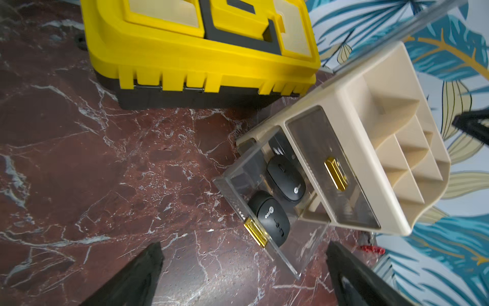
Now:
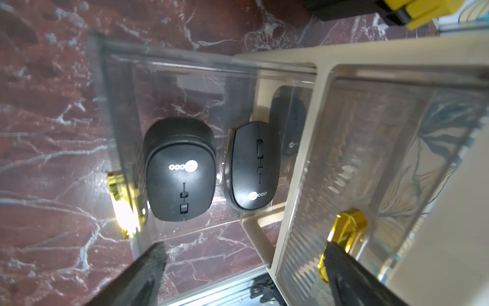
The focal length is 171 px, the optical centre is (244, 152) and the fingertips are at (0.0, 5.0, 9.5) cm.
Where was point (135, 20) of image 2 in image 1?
[174, 159]
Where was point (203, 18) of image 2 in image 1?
[205, 140]
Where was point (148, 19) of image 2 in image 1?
[180, 155]
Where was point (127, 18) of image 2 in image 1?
[171, 160]
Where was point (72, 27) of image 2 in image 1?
[149, 177]
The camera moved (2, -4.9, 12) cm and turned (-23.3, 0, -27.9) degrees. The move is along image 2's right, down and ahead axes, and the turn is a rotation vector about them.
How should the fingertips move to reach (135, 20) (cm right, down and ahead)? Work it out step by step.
In image 1: (174, 159)
Lens distortion: small
Without the rotation = (174, 159) rotated by (23.3, 0, 27.9) degrees = (190, 50)
Shift in x = 190 - 135 = 55 px
Pixels from centre = 190 - 244 = -54 px
Depth = (focal length * move right - pixels from centre * move ahead) / shift = (171 * 2 - (-54) * 12) / 55 = (342 - (-648)) / 55 = 990 / 55 = 18.0 cm
Right of the camera ≈ -11.5 cm
Down from the camera ≈ -13.0 cm
Offset = (right, down, depth) - fingertips = (-11.5, -13.0, 18.0) - (0.0, 5.0, 9.5) = (-11.5, -18.0, 8.5) cm
Between the fingers? no
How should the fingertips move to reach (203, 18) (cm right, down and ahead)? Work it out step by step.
In image 1: (205, 140)
Lens distortion: small, but non-square pixels can throw off triangulation
Depth by eye ≈ 20.2 cm
Right of the camera ≈ -4.8 cm
Down from the camera ≈ -14.8 cm
Offset = (right, down, depth) - fingertips = (-4.8, -14.8, 20.2) - (0.0, 5.0, 9.5) = (-4.8, -19.8, 10.7) cm
Between the fingers? no
